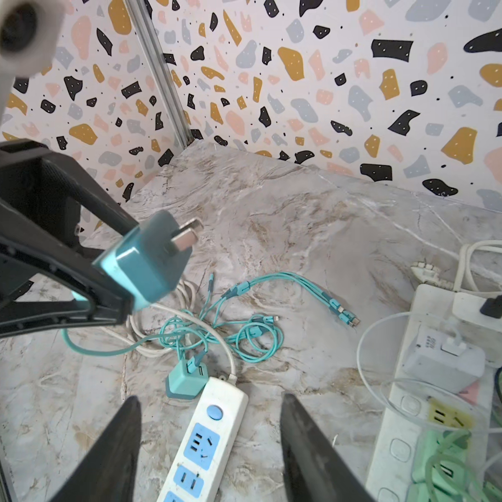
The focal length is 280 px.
### Sideways and up-down adjustment to point the claw at the teal plug near (145, 262)? Answer in a sentence.
Move 2.6 cm left and 3.4 cm up.

### Which way must you shift to be aligned with the white charger near (444, 361): left or right? Tell me briefly.
Right, as far as I can tell.

### How far should the fingers shift up or down, in the wrist frame, to be in line with the long power strip near (201, 459)? Answer in a sentence.
Go 24.4 cm down.

### How far in front of the end effector tip, along its axis, is the long power strip near (201, 459)? Tell me briefly.
About 11.9 cm.

### sideways move needed to align with the long power strip near (201, 459)? Tell me briefly.
1.2 cm left, more or less.

